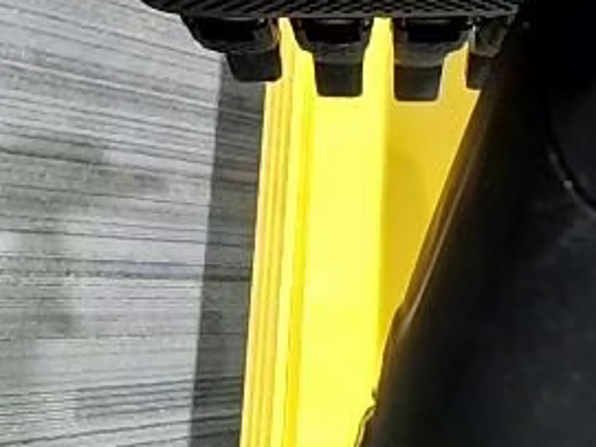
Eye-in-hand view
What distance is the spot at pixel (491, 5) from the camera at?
Along the camera's viewing axis, the spot at pixel (491, 5) is 8.5 cm out.

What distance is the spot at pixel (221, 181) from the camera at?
Along the camera's viewing axis, the spot at pixel (221, 181) is 73.1 cm out.

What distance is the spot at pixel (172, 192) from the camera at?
Along the camera's viewing axis, the spot at pixel (172, 192) is 70.1 cm out.

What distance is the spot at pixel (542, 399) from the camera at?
Along the camera's viewing axis, the spot at pixel (542, 399) is 7.5 cm out.

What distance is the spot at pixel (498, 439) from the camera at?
Along the camera's viewing axis, the spot at pixel (498, 439) is 8.0 cm out.

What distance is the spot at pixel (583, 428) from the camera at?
Along the camera's viewing axis, the spot at pixel (583, 428) is 7.5 cm out.

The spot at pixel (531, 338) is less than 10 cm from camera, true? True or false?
True

